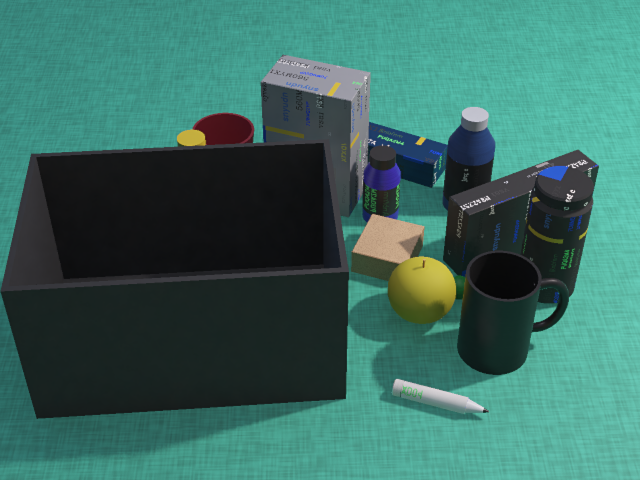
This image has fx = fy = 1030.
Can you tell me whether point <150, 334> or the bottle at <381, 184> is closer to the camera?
Point <150, 334>.
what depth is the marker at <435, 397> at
99.3 centimeters.
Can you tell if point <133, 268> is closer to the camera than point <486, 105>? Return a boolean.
True
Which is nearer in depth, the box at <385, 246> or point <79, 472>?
Point <79, 472>.
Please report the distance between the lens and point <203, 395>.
99.0 centimeters.
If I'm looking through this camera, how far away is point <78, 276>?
113.7 centimeters.
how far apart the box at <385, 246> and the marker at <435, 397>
20.7 centimeters.
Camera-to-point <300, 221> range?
111.1 centimeters.
